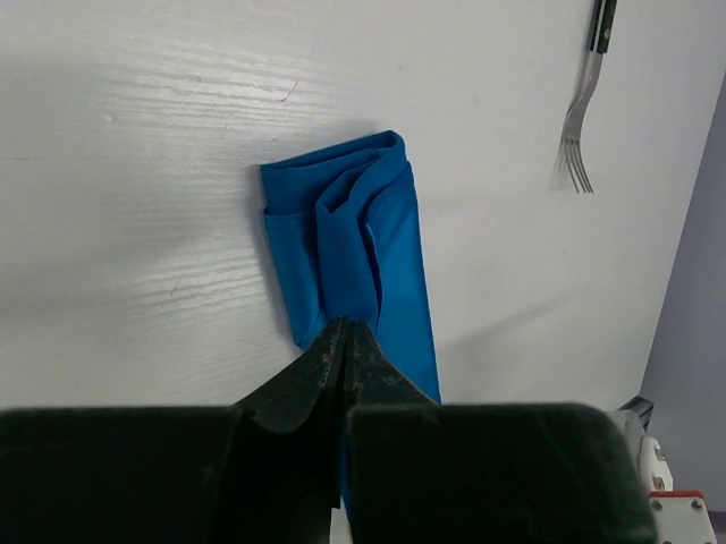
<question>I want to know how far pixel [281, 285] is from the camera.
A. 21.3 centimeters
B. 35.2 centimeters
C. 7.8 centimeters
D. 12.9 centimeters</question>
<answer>A. 21.3 centimeters</answer>
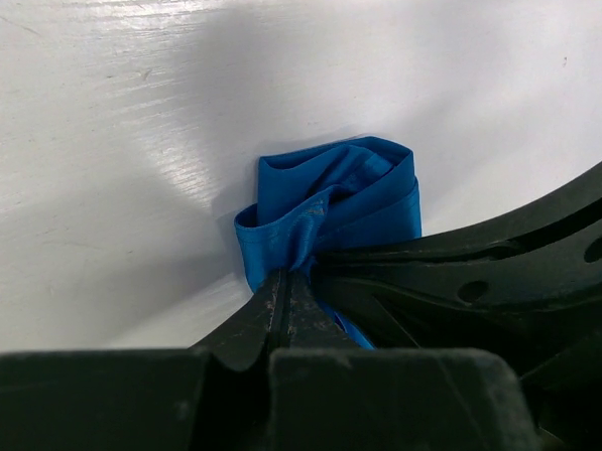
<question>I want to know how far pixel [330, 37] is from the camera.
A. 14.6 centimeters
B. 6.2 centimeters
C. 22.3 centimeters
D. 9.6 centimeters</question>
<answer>A. 14.6 centimeters</answer>
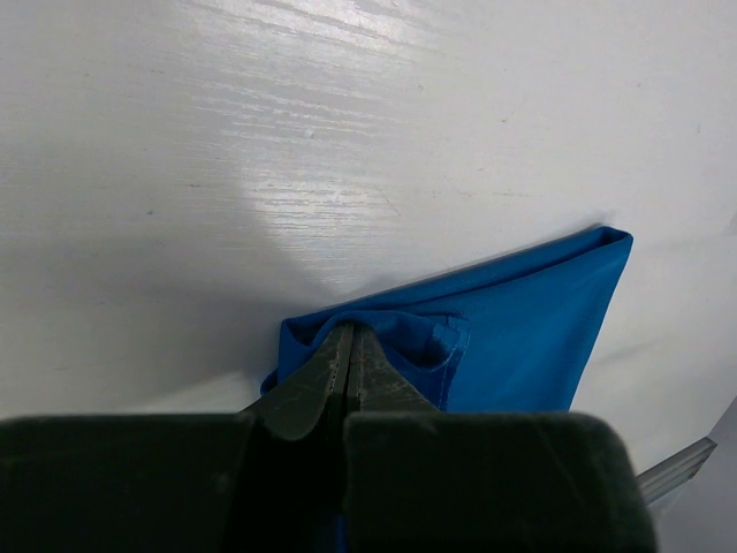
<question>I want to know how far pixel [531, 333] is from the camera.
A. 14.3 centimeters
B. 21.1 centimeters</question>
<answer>B. 21.1 centimeters</answer>
